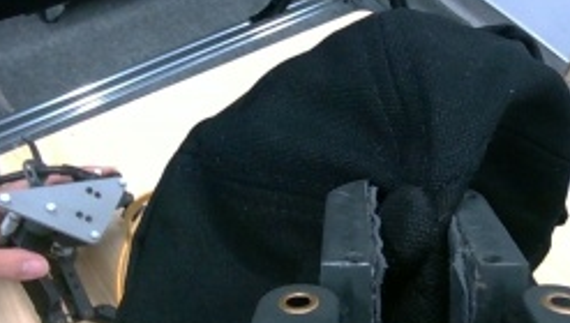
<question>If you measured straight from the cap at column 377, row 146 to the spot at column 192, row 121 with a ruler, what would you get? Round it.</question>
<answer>about 0.51 meters</answer>
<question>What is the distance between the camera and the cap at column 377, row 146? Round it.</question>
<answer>about 0.12 meters</answer>
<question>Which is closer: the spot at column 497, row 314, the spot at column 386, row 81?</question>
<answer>the spot at column 497, row 314</answer>
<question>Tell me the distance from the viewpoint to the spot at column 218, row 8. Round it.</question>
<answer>about 1.73 meters</answer>
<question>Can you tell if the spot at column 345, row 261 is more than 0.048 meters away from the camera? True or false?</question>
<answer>true</answer>
